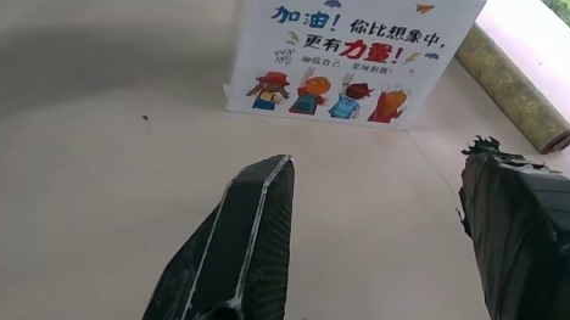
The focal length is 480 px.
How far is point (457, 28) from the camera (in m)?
0.372
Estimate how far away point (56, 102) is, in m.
0.352
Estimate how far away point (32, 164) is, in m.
0.315
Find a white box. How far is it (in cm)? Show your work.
Location: (356, 20)
Edges: (242, 0), (470, 26)
Apparent span = √((470 - 242)² + (26 - 0)²) = 229 px
Physical span ≈ 17.3 cm
Depth = focal length · physical span / apparent span = 480 · 17.3 / 229 = 36.3 cm
